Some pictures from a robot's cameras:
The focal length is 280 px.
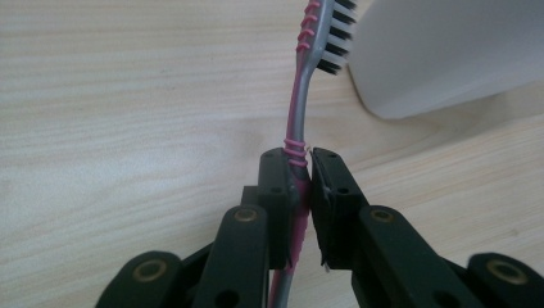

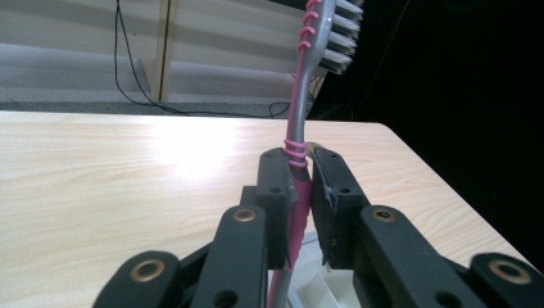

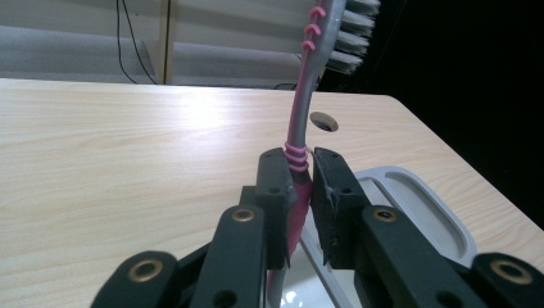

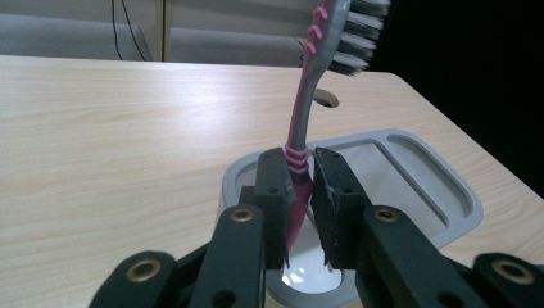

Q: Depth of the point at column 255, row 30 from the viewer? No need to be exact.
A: 1545 millimetres or so.
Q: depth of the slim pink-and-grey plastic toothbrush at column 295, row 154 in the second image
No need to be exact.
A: That's 96 millimetres.
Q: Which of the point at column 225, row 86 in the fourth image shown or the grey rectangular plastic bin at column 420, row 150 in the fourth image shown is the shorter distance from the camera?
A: The grey rectangular plastic bin at column 420, row 150 in the fourth image shown is the nearer one.
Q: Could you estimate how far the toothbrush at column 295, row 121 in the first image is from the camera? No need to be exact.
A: The toothbrush at column 295, row 121 in the first image sits about 93 millimetres away.
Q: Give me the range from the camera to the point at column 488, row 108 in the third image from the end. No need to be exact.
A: Its depth is about 1022 millimetres.
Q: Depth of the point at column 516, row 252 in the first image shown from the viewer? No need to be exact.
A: Estimated at 201 millimetres.
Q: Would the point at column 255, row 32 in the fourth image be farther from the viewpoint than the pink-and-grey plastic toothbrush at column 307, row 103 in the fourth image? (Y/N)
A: Y
